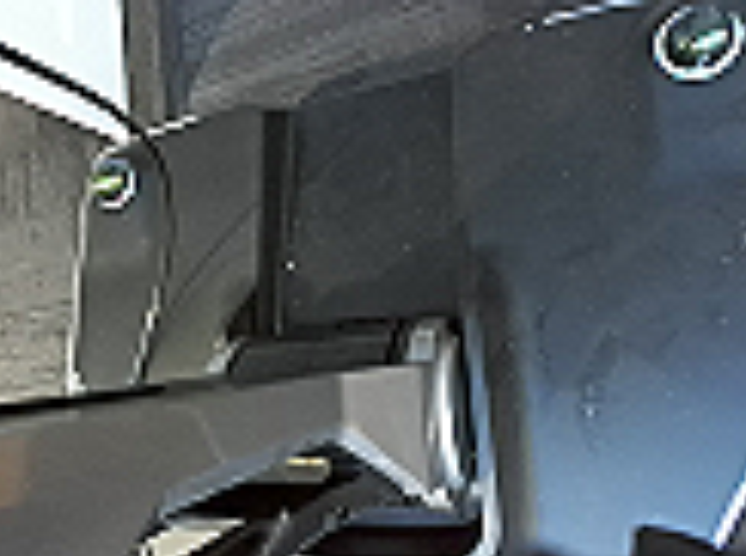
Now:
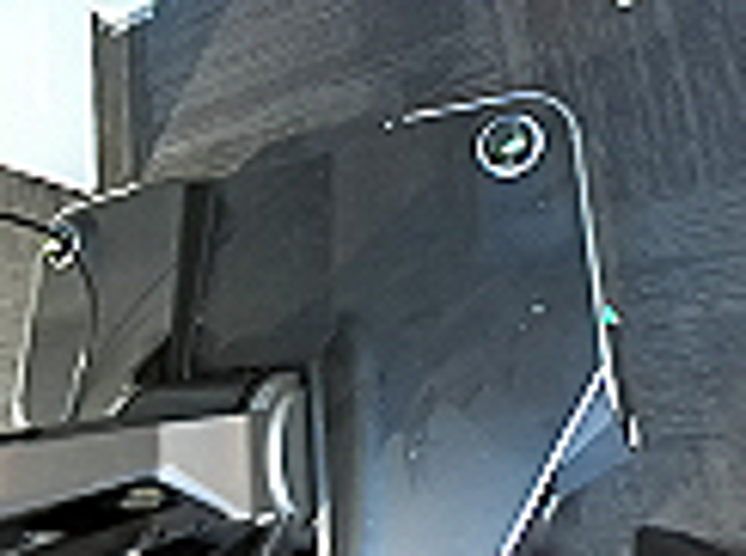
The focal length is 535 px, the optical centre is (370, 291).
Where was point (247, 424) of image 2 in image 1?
[417, 376]
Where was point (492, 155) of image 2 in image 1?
[677, 53]
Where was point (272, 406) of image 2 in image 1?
[436, 355]
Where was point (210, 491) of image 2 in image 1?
[389, 459]
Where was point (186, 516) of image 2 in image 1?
[363, 492]
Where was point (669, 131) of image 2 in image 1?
out of view
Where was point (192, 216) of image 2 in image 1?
[273, 147]
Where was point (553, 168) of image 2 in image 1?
out of view
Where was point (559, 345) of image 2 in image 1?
out of view
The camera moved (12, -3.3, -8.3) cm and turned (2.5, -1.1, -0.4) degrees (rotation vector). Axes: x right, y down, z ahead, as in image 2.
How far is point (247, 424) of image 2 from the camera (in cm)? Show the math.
Match in image 1: (417, 376)
Lens distortion: small
Corrected for the turn = (417, 376) rotated by (-2.5, 1.1, 0.4) degrees = (427, 401)
Parallax in x = 427 - 247 = 180 px
Pixels from centre = 427 - 370 = 57 px
Depth = (focal length * move right - pixels from centre * move ahead) / parallax = (535 * 12 - 57 * (-8.3)) / 180 = (6420 - (-473.1)) / 180 = 6893.1 / 180 = 38.3 cm
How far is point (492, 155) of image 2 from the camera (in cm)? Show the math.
Match in image 1: (677, 53)
Lens distortion: small
Corrected for the turn = (677, 53) rotated by (-2.5, 1.1, 0.4) degrees = (687, 80)
Parallax in x = 687 - 492 = 195 px
Pixels from centre = 687 - 370 = 317 px
Depth = (focal length * move right - pixels from centre * move ahead) / parallax = (535 * 12 - 317 * (-8.3)) / 195 = (6420 - (-2631.1)) / 195 = 9051.1 / 195 = 46.4 cm
